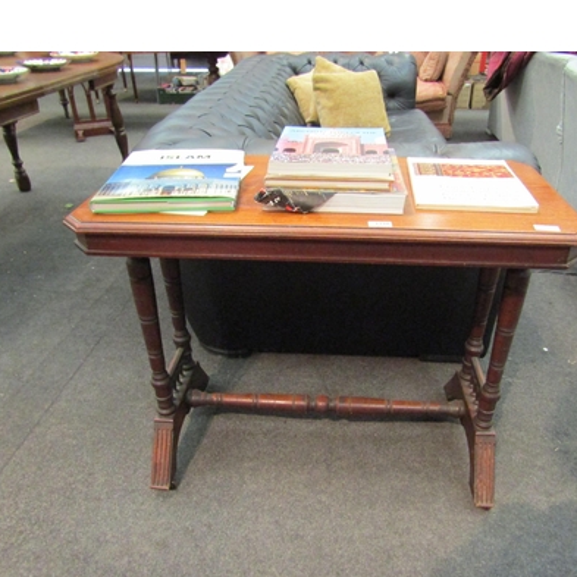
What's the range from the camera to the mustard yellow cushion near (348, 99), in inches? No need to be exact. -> Roughly 101 inches.
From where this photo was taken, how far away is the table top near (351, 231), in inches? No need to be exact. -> Looks like 51 inches.
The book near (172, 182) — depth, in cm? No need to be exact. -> Its depth is about 137 centimeters.
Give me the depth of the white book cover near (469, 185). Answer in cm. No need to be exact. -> I'd estimate 142 centimeters.
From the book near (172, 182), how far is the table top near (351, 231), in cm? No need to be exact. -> About 37 centimeters.
